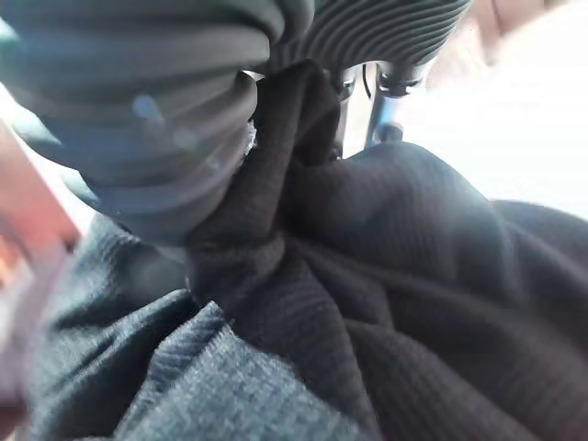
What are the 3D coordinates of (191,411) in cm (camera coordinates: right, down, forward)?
(-1.7, 3.3, 5.5)

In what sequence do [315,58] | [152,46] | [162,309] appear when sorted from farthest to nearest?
[315,58]
[162,309]
[152,46]

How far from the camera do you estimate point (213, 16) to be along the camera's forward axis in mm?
50

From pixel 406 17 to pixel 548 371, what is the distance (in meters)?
0.102

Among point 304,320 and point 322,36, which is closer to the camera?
point 304,320

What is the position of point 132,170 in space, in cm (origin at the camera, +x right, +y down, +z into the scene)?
(-3.1, -1.3, 6.0)

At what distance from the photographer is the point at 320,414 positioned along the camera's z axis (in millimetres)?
55

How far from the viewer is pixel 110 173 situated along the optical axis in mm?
61

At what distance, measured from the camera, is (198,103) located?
0.057m

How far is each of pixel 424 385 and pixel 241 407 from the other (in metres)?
0.038

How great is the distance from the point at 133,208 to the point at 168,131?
0.067 ft

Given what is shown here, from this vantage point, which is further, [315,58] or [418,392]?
[315,58]

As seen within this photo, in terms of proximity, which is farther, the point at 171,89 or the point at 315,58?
the point at 315,58

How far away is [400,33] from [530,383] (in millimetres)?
101

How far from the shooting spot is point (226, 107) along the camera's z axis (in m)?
0.061

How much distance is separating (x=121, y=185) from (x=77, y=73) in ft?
0.079

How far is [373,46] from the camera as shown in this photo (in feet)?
0.300

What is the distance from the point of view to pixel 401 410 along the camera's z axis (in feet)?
0.200

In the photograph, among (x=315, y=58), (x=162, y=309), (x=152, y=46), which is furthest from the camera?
(x=315, y=58)

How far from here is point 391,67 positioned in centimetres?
10.4

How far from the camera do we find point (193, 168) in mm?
63

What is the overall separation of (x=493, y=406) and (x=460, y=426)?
0.41 inches

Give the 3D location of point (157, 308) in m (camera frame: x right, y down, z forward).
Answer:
(-0.029, 0.017, 0.069)
